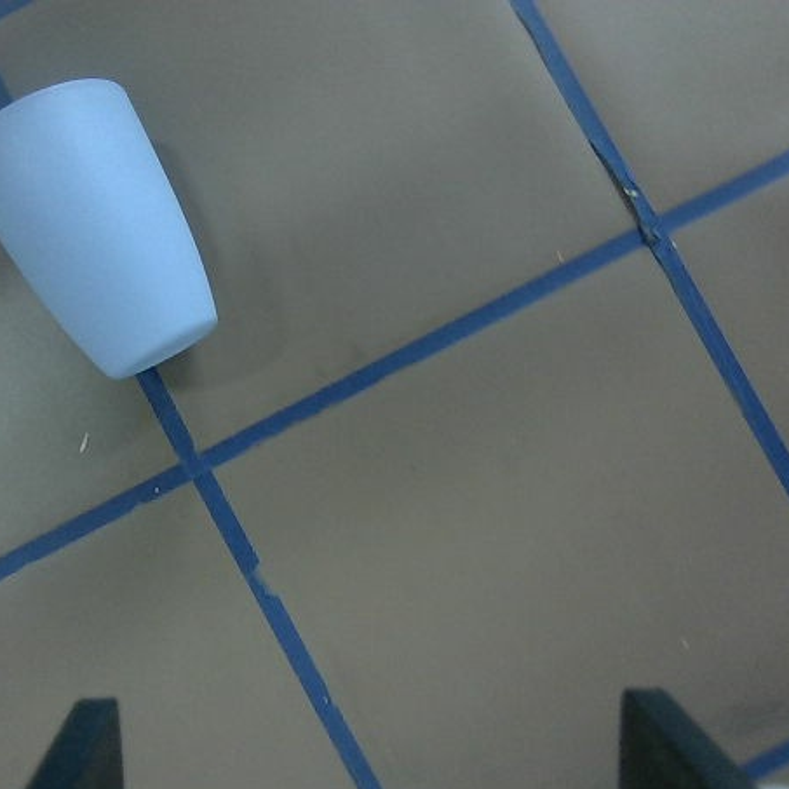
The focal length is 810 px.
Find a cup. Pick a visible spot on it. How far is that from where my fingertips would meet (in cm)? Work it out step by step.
Where the fingertips would meet: pixel (365, 712), depth ≈ 16.0 cm
Cup: pixel (63, 175), depth ≈ 30.7 cm
Ahead = object depth - fingertip depth = 30.7 - 16.0 = 14.7 cm
Right of the fingertips ≈ -10.4 cm
Down from the fingertips ≈ -15.1 cm
Total distance = √(ahead² + right² + down²) = √(14.7² + (-10.4)² + (-15.1)²) = 23.5 cm
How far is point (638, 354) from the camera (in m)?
0.37
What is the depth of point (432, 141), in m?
0.38
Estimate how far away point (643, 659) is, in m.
0.37
